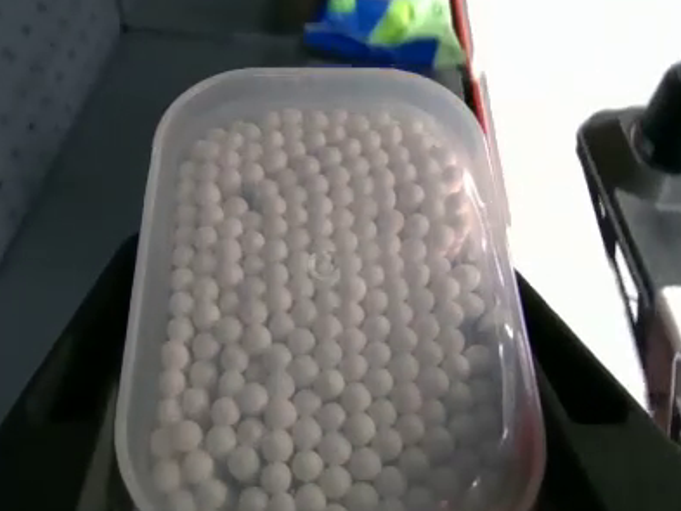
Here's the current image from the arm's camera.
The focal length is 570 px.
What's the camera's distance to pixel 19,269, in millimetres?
315
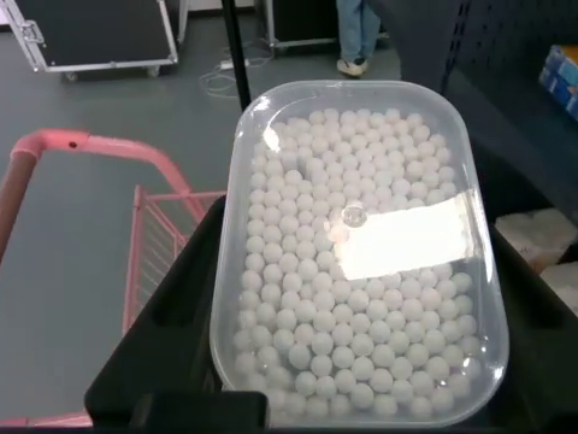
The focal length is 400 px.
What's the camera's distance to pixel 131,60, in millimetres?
2268
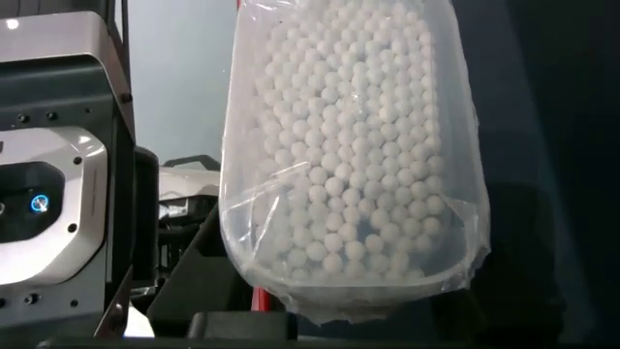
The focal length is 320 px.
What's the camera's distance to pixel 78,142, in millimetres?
289
